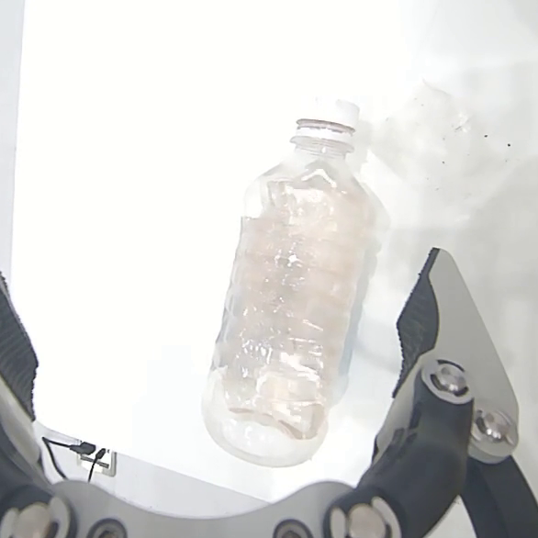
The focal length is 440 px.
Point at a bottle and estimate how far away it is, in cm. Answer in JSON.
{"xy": [271, 390], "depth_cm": 21.6}
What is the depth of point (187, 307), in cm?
28.9
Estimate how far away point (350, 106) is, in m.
0.209
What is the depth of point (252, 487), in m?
0.280
